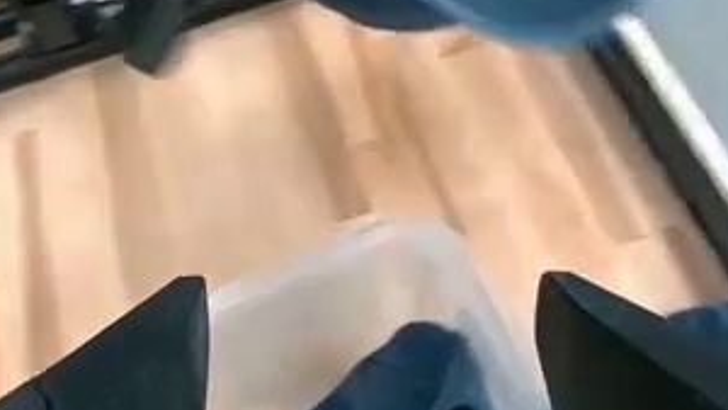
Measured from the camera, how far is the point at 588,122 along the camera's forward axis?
1.791 ft

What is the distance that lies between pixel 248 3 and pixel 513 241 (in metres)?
0.28

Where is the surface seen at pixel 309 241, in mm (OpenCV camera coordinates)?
(-37, 24, 523)

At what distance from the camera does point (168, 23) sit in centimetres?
32.6

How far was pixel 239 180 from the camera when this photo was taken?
0.55m

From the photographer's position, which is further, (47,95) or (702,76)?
(702,76)

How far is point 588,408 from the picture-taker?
93 mm

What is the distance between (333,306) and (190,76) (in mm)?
228

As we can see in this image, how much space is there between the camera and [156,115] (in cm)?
58.3

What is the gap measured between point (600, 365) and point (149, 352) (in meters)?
0.05

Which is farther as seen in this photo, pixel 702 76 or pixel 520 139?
pixel 702 76

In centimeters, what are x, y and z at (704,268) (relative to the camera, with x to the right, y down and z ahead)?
(20.5, 3.8, 49.2)

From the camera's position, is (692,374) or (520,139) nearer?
(692,374)

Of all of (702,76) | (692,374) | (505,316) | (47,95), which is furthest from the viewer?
(702,76)

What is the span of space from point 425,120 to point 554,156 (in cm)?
9.1

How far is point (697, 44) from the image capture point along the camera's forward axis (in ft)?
5.32

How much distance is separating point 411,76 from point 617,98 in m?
0.14

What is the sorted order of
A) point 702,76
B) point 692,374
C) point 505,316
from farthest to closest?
point 702,76, point 505,316, point 692,374

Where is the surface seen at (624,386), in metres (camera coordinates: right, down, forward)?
(0.027, 0.019, 0.085)

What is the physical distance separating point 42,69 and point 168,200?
0.536ft

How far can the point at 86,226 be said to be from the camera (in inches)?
21.37

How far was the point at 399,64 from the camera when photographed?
1.915ft

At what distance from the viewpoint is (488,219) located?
520mm
